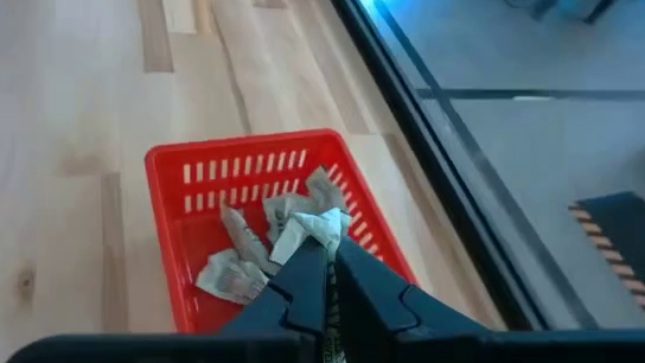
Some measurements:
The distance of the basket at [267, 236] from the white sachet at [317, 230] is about 131 mm.
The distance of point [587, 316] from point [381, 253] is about 1511 mm.
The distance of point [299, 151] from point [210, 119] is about 95 mm.
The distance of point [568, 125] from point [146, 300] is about 2339 mm.
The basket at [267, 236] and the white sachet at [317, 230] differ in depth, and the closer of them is the white sachet.
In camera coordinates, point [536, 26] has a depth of 2707 mm.
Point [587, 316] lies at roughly 1361 mm from the camera.
